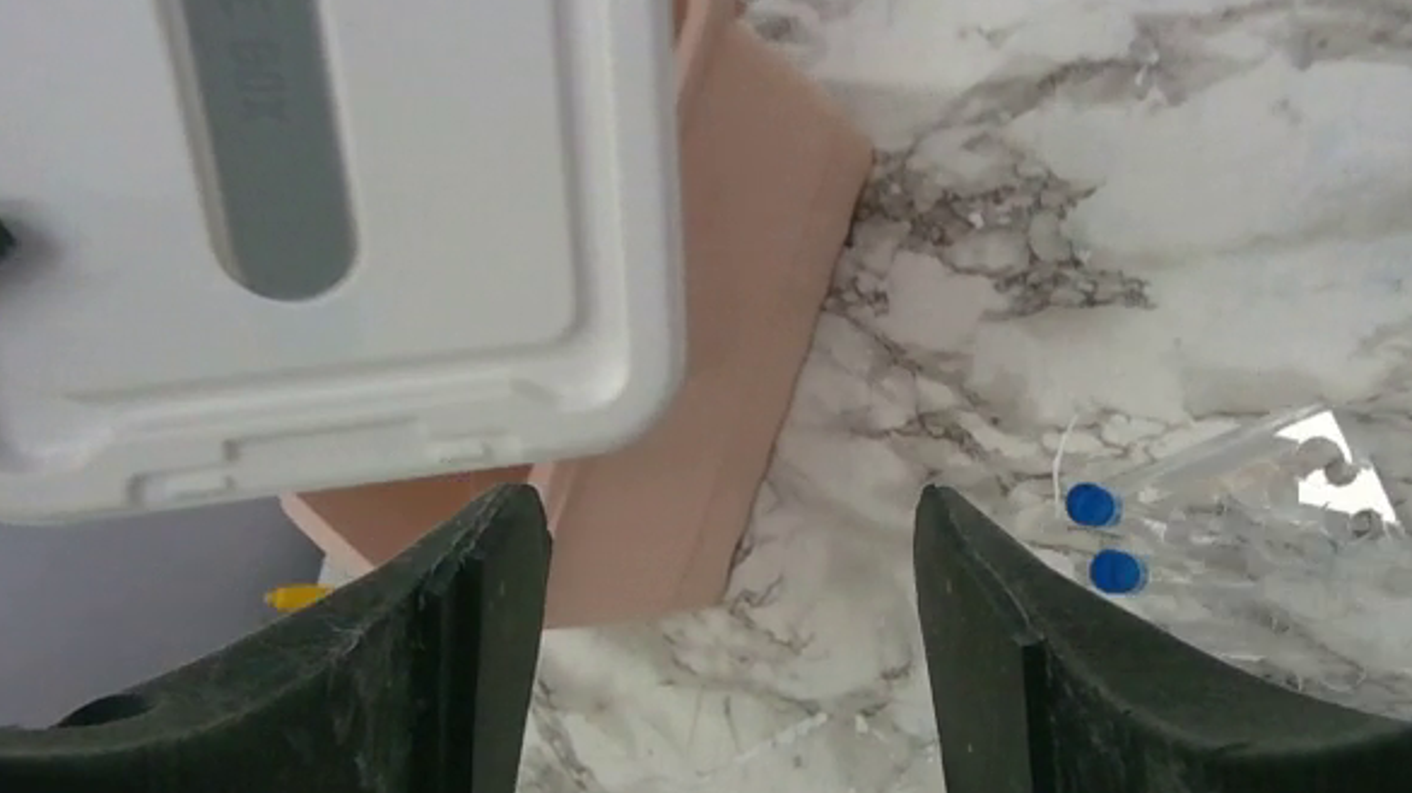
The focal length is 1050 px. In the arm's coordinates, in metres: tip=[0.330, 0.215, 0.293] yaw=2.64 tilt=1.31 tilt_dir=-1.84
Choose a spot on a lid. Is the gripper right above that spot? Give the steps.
Lid: at (268, 126)
Spot straight below the gripper: (1279, 643)
Offset right in the picture ≈ -0.143 m
Offset up in the picture ≈ 0.117 m
Picture right, in the arm's axes = (cos(yaw), sin(yaw)) = (cos(2.64), sin(2.64)) = (-0.877, 0.481)
Picture up, in the arm's axes = (-sin(yaw), cos(yaw)) = (-0.481, -0.877)
Move = offset right × picture right + offset up × picture up = -0.143 × (-0.877, 0.481) + 0.117 × (-0.481, -0.877) = (0.069, -0.171) m
Goal = tip + move = (0.330, 0.215) + (0.069, -0.171) = (0.399, 0.044) m
Length of the move = √(0.069² + (-0.171)²) = 0.184 m
Lined up (within 0.02 m)? 0.184 ≥ 0.02, so no
